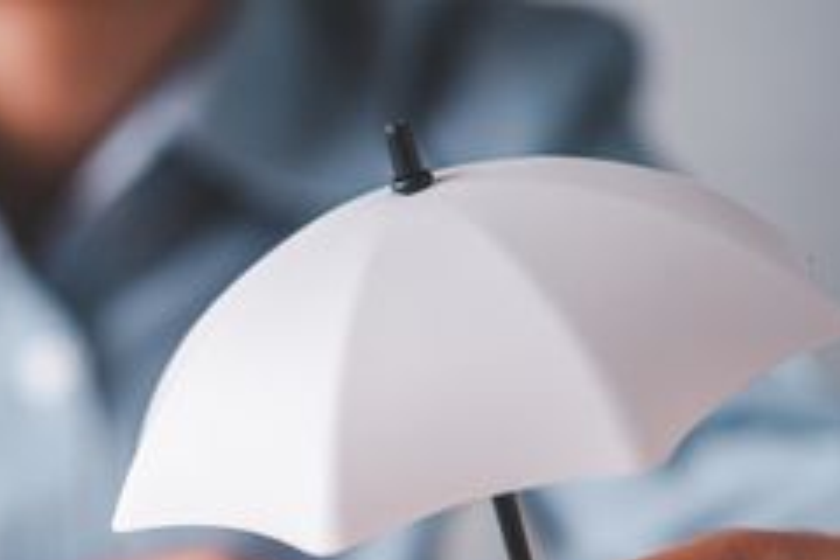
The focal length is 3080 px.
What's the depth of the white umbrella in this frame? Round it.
Roughly 20 inches.
